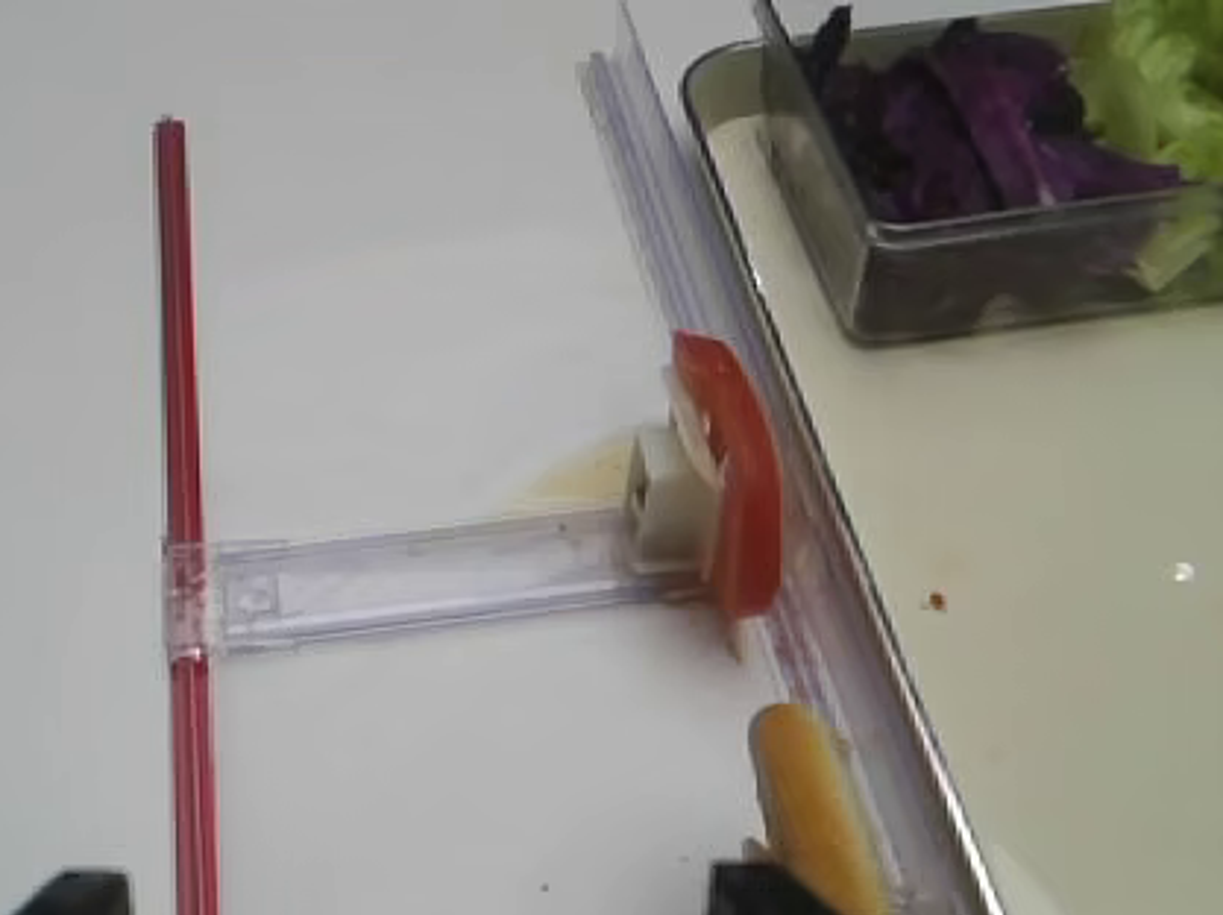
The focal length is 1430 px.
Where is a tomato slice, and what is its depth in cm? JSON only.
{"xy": [743, 570], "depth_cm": 36.3}
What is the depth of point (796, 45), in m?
0.484
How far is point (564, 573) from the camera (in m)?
0.416
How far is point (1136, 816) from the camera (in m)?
0.363
